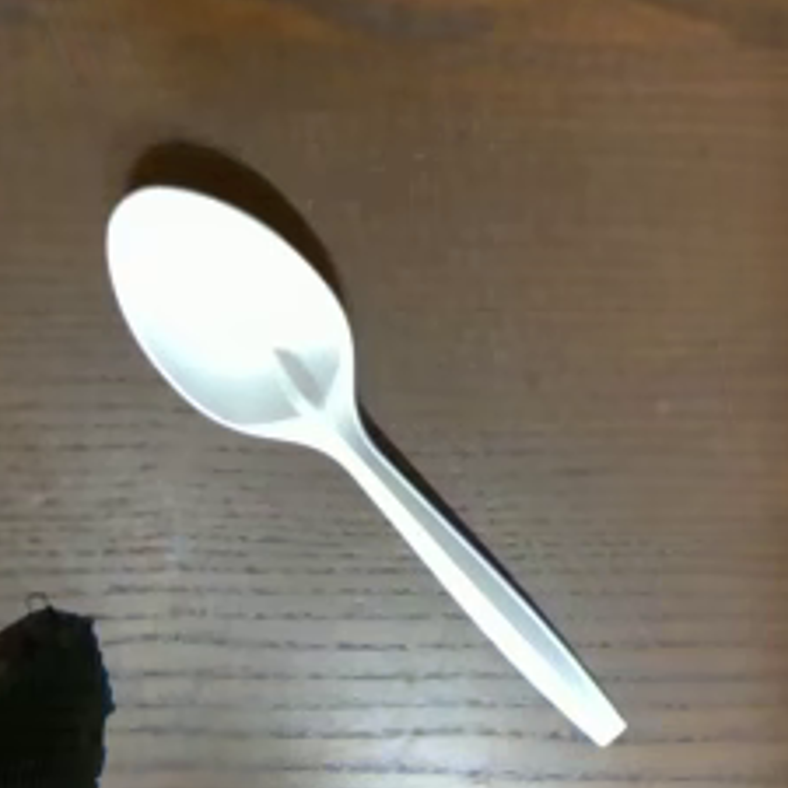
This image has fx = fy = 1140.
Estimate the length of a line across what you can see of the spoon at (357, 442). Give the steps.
Actual size ≈ 14.9 cm
Opposite edges: (120, 204), (578, 663)
Size in the image = √((578 − 120)² + (663 − 204)²) = 648 px
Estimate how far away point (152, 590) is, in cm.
25.2
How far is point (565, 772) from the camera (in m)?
0.275
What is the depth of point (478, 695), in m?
0.268
